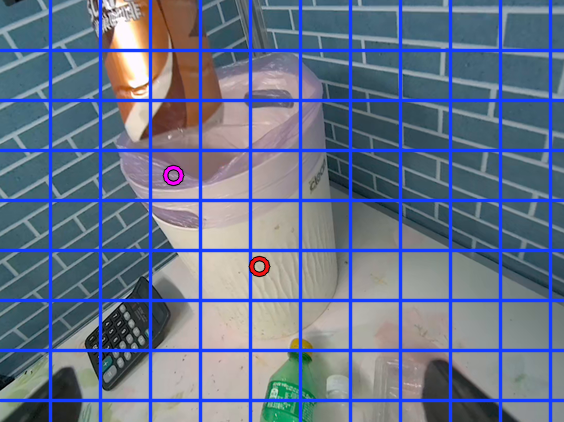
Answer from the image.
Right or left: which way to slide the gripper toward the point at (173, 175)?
Left.
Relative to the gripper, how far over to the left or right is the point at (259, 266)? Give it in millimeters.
18 mm to the right.
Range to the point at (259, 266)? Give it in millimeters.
426 mm.
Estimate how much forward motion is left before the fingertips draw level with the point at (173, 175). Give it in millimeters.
266 mm.
